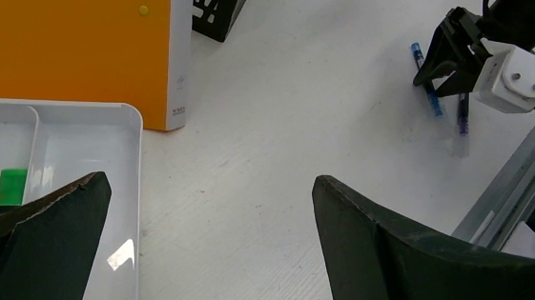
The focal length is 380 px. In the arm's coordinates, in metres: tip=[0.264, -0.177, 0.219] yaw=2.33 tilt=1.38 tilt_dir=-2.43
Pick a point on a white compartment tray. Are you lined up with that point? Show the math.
White compartment tray: at (130, 194)
Where the gripper would land if lowered vertically: (168, 267)
Error right in the picture ≈ -0.040 m
Error up in the picture ≈ 0.061 m
Picture right, in the arm's axes = (cos(yaw), sin(yaw)) = (cos(2.33), sin(2.33)) = (-0.688, 0.725)
Picture up, in the arm's axes = (-sin(yaw), cos(yaw)) = (-0.725, -0.688)
Move = error right × picture right + error up × picture up = -0.040 × (-0.688, 0.725) + 0.061 × (-0.725, -0.688) = (-0.017, -0.071) m
Goal = tip + move = (0.264, -0.177) + (-0.017, -0.071) = (0.247, -0.248) m
Length of the move = √((-0.017)² + (-0.071)²) = 0.073 m
Lined up (within 0.02 m)? 0.073 ≥ 0.02, so no
